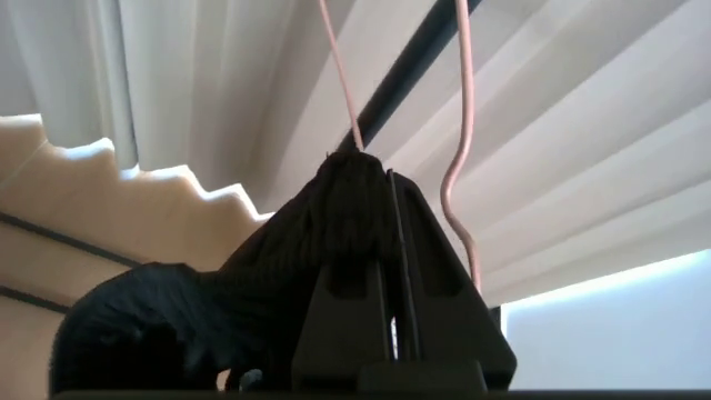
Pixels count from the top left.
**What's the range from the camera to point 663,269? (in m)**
0.848 metres

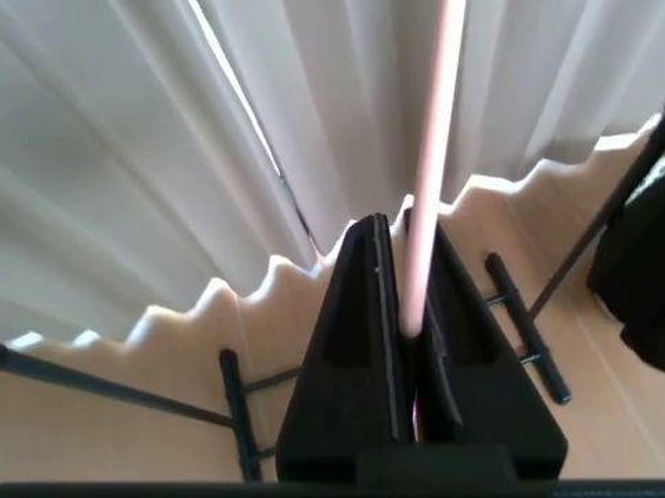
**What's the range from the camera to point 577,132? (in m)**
1.211 metres

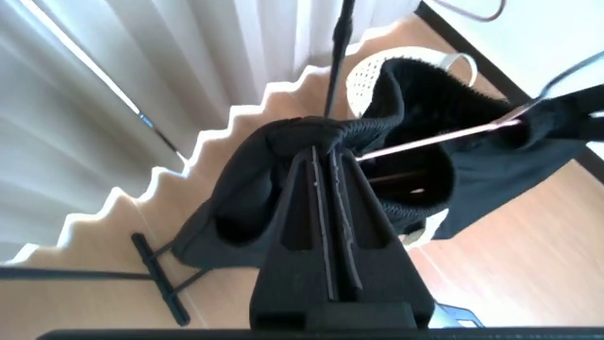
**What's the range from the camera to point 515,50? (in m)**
1.320 metres

